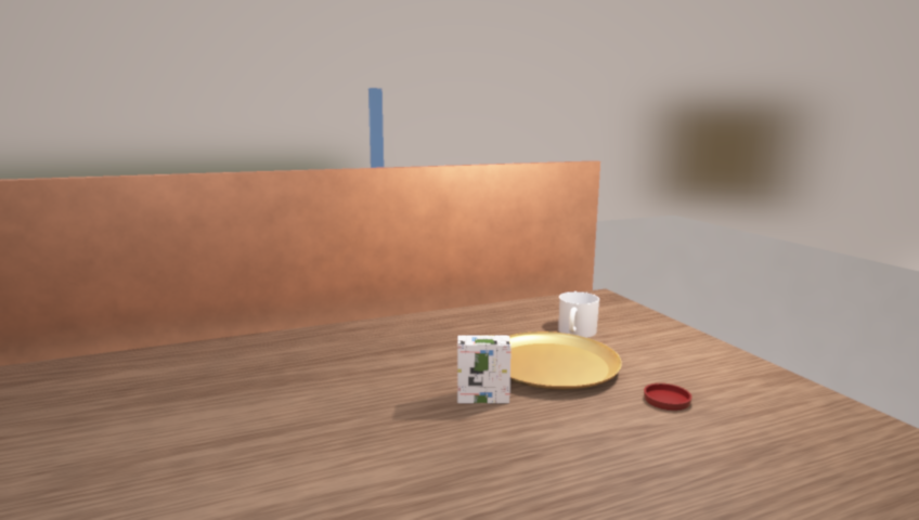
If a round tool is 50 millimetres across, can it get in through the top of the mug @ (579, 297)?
yes
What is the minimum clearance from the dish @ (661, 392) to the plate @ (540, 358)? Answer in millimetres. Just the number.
52
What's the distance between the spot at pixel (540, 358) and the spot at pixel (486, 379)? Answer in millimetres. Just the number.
204
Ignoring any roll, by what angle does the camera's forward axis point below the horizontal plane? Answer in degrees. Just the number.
14
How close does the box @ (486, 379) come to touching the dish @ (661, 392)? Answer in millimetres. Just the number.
218
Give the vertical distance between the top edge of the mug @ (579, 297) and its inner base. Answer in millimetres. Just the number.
67
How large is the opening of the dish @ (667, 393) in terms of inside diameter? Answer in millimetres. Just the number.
67
